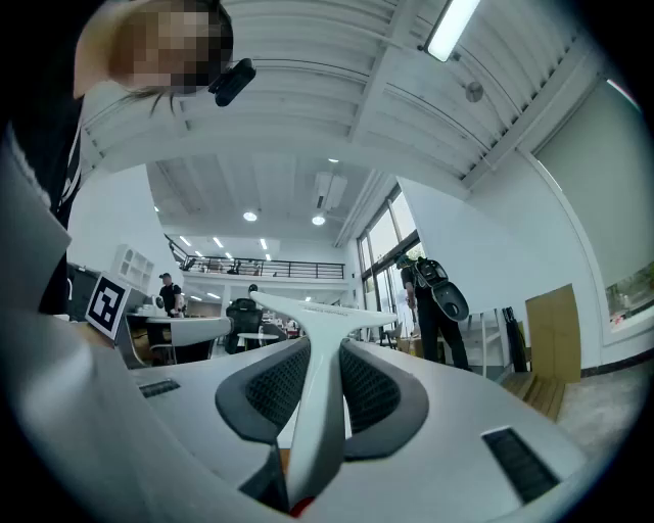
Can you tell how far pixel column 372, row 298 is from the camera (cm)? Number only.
531
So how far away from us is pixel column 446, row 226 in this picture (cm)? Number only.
225
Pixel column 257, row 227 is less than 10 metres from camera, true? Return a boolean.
True
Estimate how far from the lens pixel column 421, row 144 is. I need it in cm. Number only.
143
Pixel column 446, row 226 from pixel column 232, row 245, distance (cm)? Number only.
787
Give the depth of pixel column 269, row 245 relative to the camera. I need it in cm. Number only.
704
